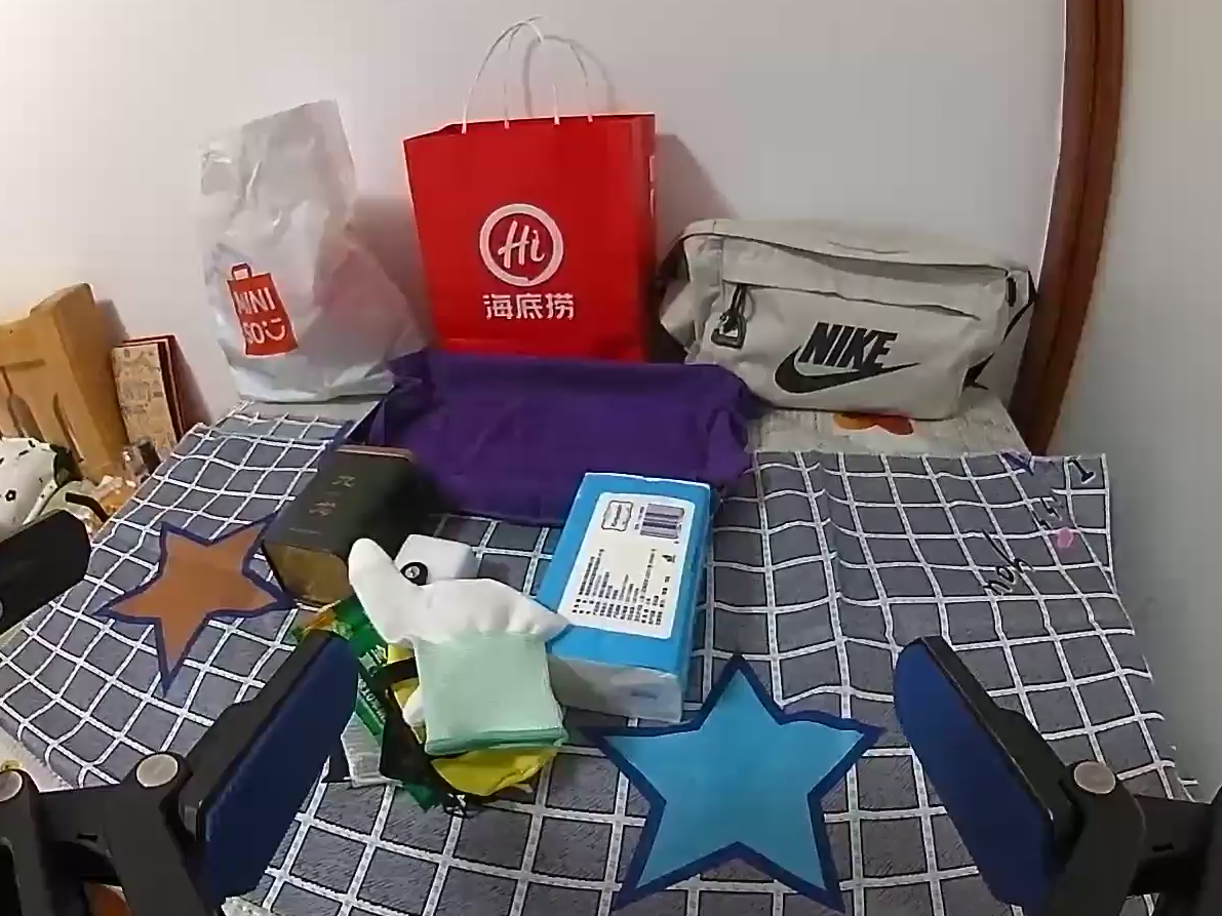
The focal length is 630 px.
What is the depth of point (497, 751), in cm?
29.5
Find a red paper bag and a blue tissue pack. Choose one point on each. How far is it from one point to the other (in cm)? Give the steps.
Red paper bag: pixel (530, 213), depth ~ 57.3 cm
Blue tissue pack: pixel (627, 565), depth ~ 37.5 cm
Gap across the image ~ 31.3 cm
Depth gap = 57.3 - 37.5 = 19.8 cm
Straight-line distance = sqrt(gap across the image**2 + depth gap**2) = sqrt(31.3**2 + 19.8**2) = 37.0 cm
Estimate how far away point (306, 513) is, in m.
0.411
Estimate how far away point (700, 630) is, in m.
0.403
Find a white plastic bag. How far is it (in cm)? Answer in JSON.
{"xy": [308, 315], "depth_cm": 57.0}
